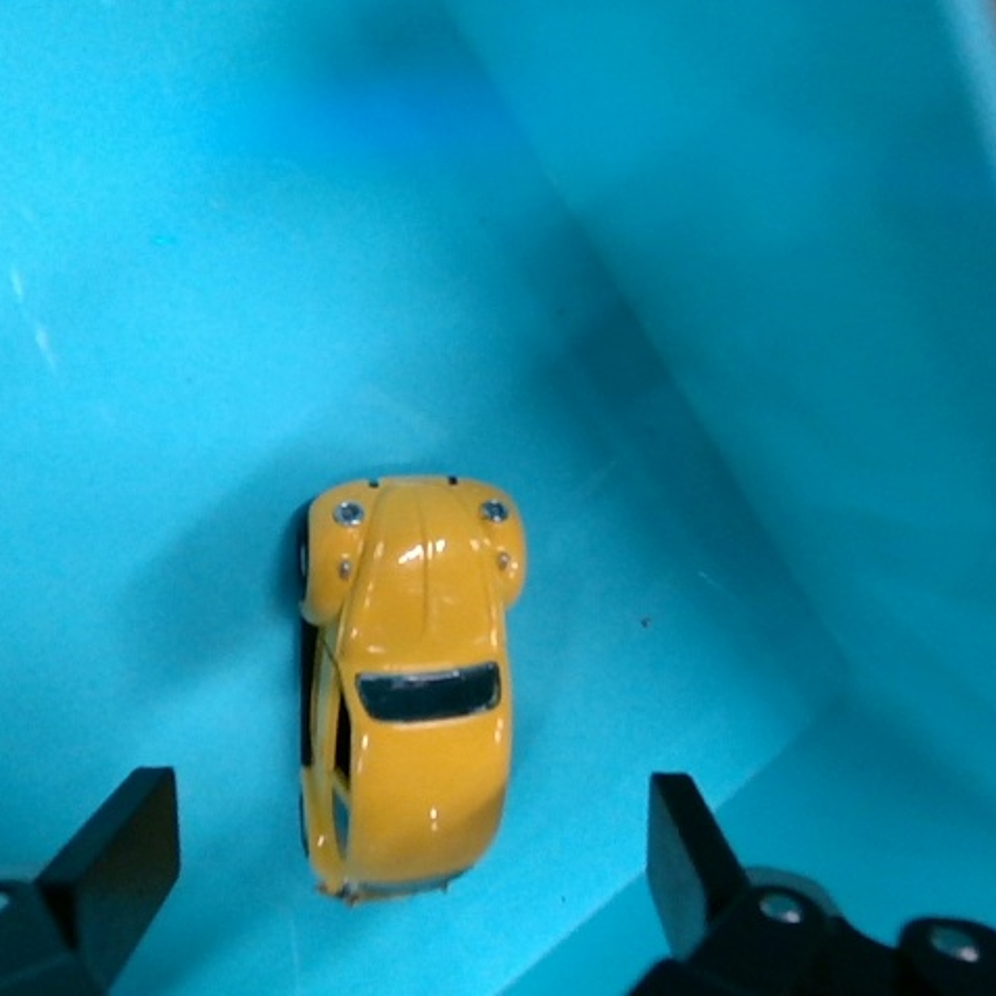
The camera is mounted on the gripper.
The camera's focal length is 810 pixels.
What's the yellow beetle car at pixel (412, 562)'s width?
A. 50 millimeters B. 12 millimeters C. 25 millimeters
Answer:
A.
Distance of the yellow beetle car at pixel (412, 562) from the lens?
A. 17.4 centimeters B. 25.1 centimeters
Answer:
A.
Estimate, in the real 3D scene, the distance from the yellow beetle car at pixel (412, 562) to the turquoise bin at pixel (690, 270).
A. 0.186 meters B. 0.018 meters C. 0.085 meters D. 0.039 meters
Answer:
C.
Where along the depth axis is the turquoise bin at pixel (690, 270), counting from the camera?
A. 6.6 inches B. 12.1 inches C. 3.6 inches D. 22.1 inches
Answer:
A.
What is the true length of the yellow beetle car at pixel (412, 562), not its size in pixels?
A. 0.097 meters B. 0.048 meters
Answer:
A.
